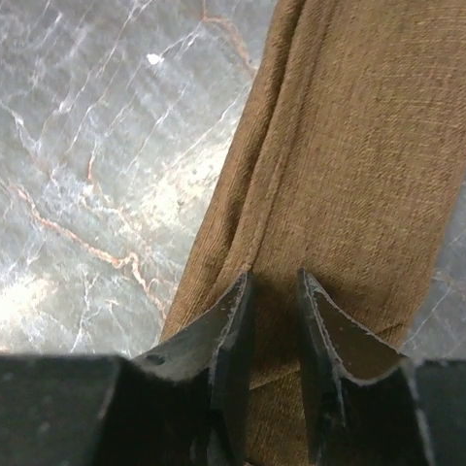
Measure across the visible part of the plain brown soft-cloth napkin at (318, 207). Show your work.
Real size ≈ 8.3 cm
Edge pixels: (221, 173), (437, 249)
Apparent size = √((437 - 221)² + (249 - 173)²) = 229 px
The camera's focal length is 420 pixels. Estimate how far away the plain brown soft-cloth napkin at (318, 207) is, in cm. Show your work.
Depth = focal length × real size / apparent size = 420 × 8.3 / 229 = 15.2 cm
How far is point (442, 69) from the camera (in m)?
0.145
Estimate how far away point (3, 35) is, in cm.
17.5
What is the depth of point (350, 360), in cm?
7.5
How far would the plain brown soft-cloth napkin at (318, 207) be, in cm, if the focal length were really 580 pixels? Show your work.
Depth = focal length × real size / apparent size = 580 × 8.3 / 229 = 21.0 cm
